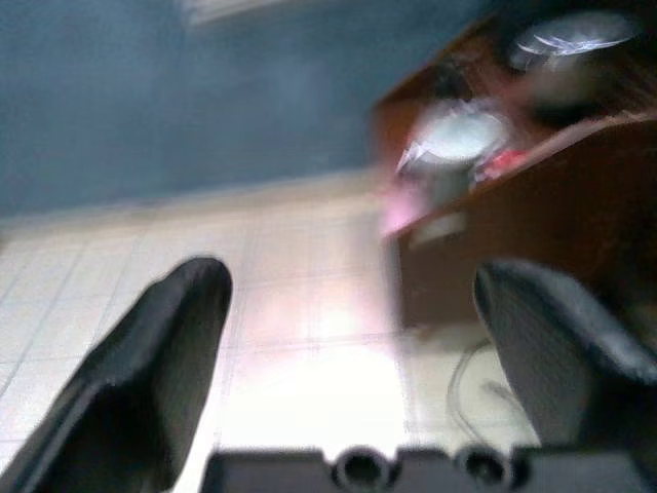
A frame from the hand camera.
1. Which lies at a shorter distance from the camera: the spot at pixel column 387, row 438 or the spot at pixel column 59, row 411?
the spot at pixel column 59, row 411
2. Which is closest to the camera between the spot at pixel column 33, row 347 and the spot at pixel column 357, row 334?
the spot at pixel column 357, row 334
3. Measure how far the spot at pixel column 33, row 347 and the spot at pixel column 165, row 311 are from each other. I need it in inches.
48.9 inches
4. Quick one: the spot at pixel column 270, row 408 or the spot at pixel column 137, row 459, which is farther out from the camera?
the spot at pixel column 270, row 408
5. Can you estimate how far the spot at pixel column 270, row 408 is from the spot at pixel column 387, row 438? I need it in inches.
9.4 inches
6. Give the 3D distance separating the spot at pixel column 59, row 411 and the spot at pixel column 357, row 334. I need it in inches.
33.8 inches
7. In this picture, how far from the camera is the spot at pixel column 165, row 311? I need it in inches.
2.9 inches
